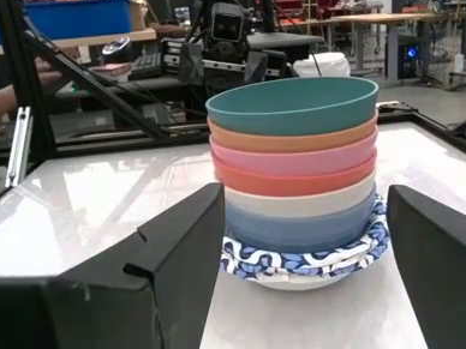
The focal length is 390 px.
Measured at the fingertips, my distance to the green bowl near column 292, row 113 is 16 centimeters.
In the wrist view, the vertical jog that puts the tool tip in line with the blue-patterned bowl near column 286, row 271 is 15 centimeters down.
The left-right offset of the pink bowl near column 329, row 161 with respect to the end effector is 4 centimeters to the right.
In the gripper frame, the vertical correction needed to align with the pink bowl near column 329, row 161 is 6 centimeters down.
